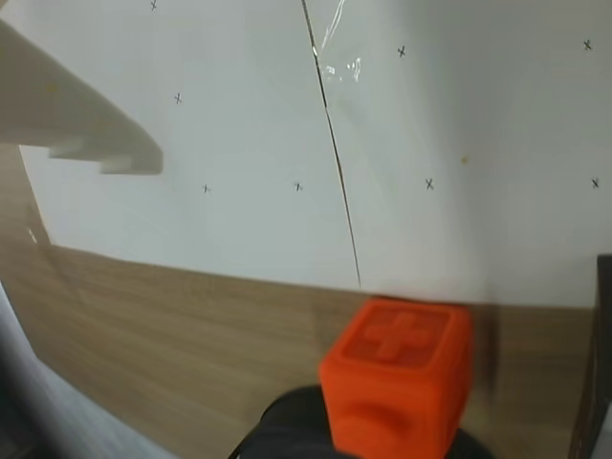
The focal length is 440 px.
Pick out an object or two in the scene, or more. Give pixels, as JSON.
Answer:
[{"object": "orange square", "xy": [401, 378]}]

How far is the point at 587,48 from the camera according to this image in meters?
0.093
